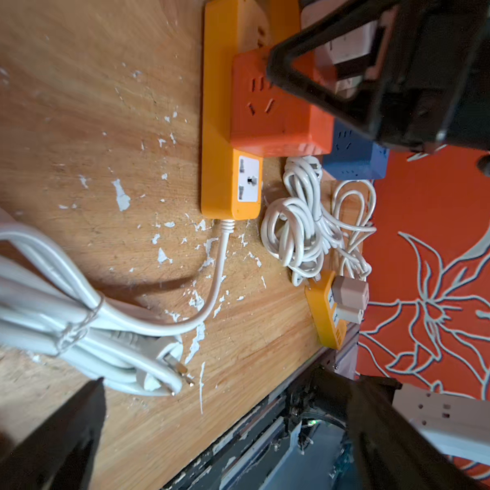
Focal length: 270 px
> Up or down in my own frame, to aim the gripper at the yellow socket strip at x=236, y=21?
up
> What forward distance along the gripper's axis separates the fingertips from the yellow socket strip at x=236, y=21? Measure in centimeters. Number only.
17.2
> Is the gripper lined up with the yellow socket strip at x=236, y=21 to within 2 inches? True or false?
False.
